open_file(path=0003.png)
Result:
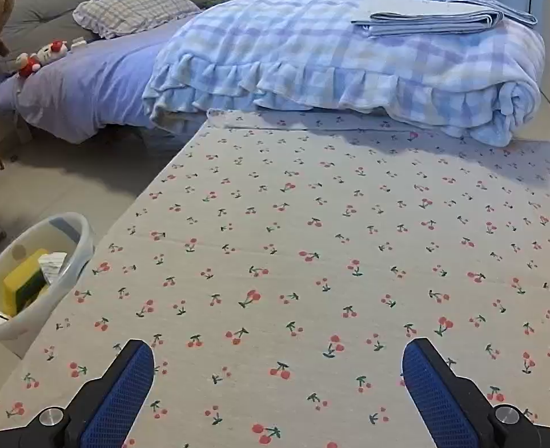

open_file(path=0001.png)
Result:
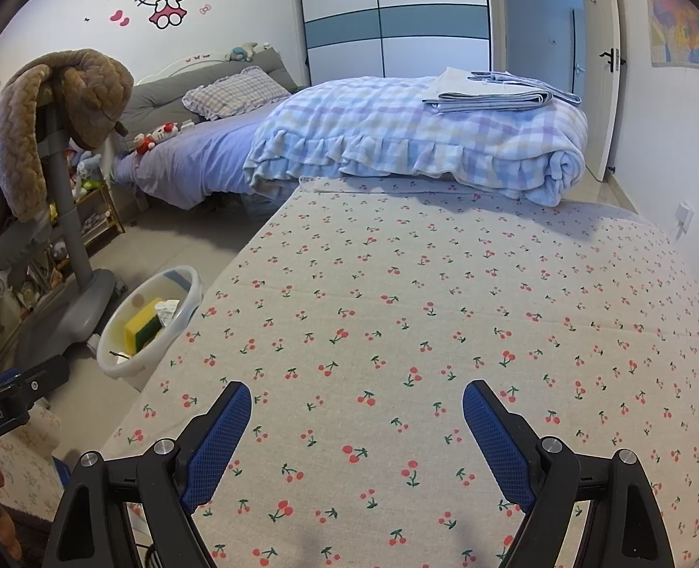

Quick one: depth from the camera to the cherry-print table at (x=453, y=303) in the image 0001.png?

11.3 inches.

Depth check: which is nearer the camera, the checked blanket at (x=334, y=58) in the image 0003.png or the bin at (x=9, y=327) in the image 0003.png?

The bin.

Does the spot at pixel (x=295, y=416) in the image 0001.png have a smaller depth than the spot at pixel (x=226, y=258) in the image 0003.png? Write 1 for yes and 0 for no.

1

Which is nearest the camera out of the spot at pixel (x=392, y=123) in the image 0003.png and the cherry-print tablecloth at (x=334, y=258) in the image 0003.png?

The cherry-print tablecloth at (x=334, y=258) in the image 0003.png.

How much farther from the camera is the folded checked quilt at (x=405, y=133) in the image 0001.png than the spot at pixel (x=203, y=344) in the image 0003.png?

8.0 inches.

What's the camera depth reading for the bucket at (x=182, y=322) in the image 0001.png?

11.4 inches.

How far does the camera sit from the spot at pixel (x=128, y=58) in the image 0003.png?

31.6 inches.

